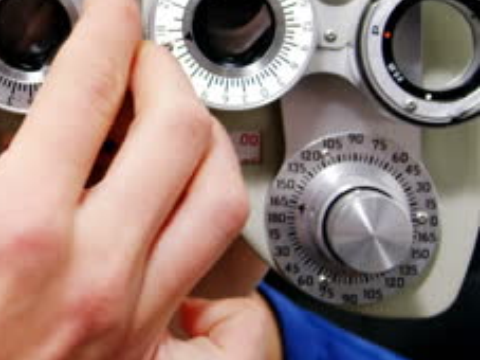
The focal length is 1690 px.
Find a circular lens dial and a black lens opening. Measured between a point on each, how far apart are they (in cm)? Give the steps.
Circular lens dial: at (352, 219), depth ≈ 52.9 cm
Black lens opening: at (233, 24), depth ≈ 54.5 cm
Difference in the image plane ≈ 7.2 cm
Depth difference = 54.5 - 52.9 = 1.6 cm
Straight-line distance = √(difference in the image plane² + depth difference²) = √(7.2² + 1.6²) = 7.4 cm
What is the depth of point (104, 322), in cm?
46.3
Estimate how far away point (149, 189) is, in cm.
47.4
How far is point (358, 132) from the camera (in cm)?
55.1
